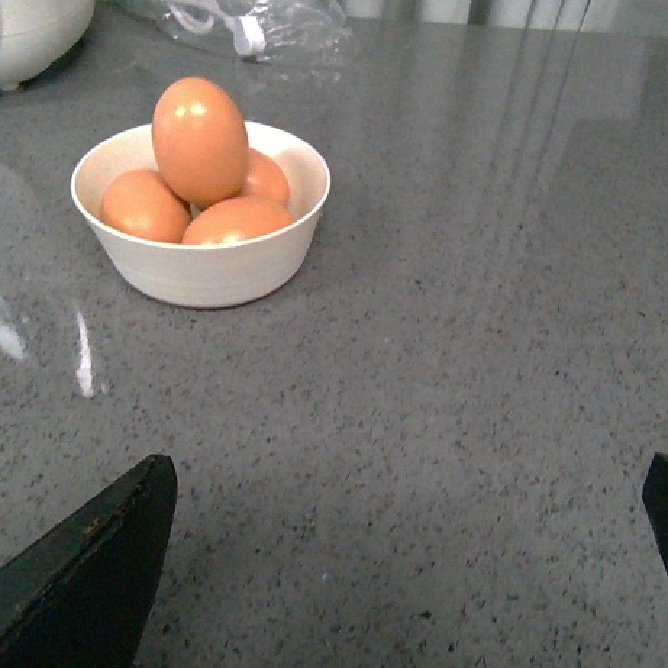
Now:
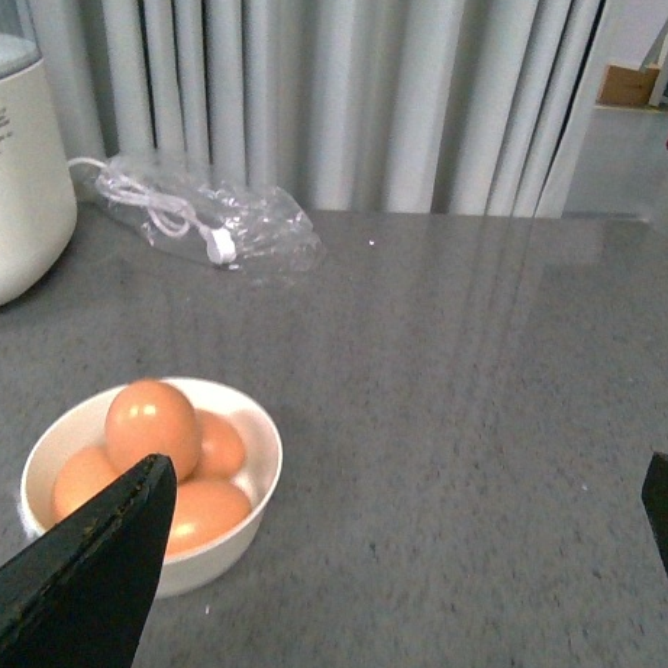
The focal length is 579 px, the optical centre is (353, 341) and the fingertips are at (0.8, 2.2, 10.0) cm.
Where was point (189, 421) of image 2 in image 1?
[240, 130]
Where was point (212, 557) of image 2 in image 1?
[262, 257]
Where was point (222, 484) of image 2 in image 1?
[270, 203]
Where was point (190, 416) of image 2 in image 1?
[241, 125]
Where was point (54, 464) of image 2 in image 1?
[101, 180]
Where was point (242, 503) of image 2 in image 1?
[289, 215]
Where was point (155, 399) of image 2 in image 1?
[203, 97]
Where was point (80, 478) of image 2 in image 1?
[129, 190]
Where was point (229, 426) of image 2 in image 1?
[275, 166]
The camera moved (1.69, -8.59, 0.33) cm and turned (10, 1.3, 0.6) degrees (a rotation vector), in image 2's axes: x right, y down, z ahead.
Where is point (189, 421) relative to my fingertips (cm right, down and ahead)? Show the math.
Same point in image 1: (240, 130)
Lens distortion: small
Without the rotation = (240, 130) rotated by (-10, -1.3, -0.6) degrees = (230, 239)
Shift in y = 239 - 421 = -182 px
Pixels from centre = 239 - 341 = -102 px
Depth = (focal length · move down - pixels from centre · move ahead) / shift = (579 · (-8.59) - (-102) · 0.33) / (-182) = (-4973.61 - (-33.66)) / (-182) = -4939.95 / (-182) = 27.1 cm
Right of the camera = (x - centre x) · depth / focal length = (189 - 353) · 27.1 / 579 = -7.7 cm
Down from the camera = (y - centre y) · depth / focal length = (421 - 341) · 27.1 / 579 = 3.7 cm
From the fingertips = (right, down, depth) - fingertips = (-7.7, 3.7, 27.1) - (0.8, 2.2, 10.0) = (-8.5, 1.5, 17.1) cm
Would closing now pinch that exact spot? no
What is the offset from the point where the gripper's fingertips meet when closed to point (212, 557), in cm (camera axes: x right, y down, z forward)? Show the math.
Same point in image 1: (262, 257)
Lens distortion: small
Without the rotation = (262, 257) rotated by (-10, -1.3, -0.6) degrees = (249, 360)
Shift in y = 360 - 557 = -197 px
Pixels from centre = 360 - 341 = 19 px
Depth = (focal length · move down - pixels from centre · move ahead) / shift = (579 · (-8.59) - 19 · 0.33) / (-197) = (-4973.61 - 6.27) / (-197) = -4979.88 / (-197) = 25.3 cm
Right of the camera = (x - centre x) · depth / focal length = (212 - 353) · 25.3 / 579 = -6.2 cm
Down from the camera = (y - centre y) · depth / focal length = (557 - 341) · 25.3 / 579 = 9.4 cm
From the fingertips = (right, down, depth) - fingertips = (-6.2, 9.4, 25.3) - (0.8, 2.2, 10.0) = (-7.0, 7.2, 15.3) cm
Would closing now pinch that exact spot? no
